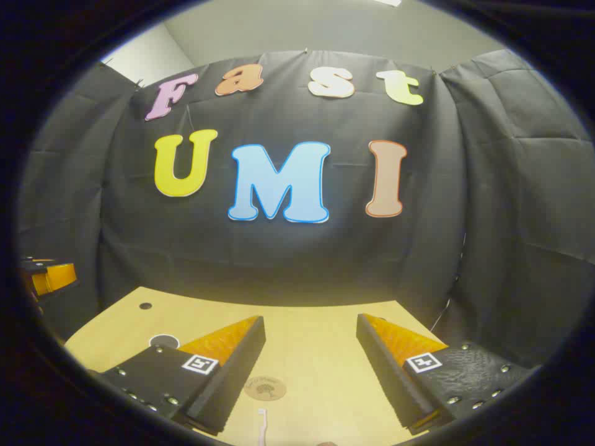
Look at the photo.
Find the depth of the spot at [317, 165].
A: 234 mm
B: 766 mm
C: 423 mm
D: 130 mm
B
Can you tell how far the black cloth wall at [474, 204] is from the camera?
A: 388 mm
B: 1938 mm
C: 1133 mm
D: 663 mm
D
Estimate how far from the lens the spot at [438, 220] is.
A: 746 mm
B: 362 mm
A
